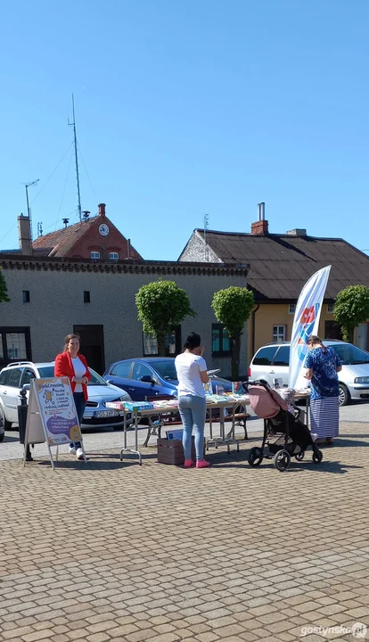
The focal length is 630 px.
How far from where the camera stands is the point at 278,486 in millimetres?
7445

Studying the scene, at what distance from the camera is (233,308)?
87.4 ft

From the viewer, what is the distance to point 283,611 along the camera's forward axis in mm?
4020

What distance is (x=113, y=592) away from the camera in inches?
173

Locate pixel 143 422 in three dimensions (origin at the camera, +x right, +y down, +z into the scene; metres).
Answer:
(-0.92, 2.25, 14.12)

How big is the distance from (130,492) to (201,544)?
2.11m

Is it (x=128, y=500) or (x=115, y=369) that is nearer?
(x=128, y=500)

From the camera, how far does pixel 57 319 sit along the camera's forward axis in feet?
82.8

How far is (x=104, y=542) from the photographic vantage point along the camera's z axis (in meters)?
5.55

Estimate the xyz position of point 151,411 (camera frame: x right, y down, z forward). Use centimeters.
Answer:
(-47, 131, 918)

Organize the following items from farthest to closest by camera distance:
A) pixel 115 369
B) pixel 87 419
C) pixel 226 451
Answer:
pixel 115 369 → pixel 87 419 → pixel 226 451

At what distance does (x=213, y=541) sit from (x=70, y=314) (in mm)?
20798

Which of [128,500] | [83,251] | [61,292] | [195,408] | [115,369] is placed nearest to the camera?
[128,500]

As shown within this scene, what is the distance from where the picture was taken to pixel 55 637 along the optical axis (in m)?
3.75

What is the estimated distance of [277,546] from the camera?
530cm

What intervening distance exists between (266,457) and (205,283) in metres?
20.5

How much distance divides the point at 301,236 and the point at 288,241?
1.58 metres

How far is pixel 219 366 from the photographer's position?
96.1 ft

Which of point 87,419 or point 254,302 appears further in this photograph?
point 254,302

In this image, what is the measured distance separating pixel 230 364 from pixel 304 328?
19.0m

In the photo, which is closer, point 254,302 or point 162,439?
point 162,439

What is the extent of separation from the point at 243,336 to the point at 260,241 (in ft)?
26.3

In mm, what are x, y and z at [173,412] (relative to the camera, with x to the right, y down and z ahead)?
(-172, 1413, 9820)
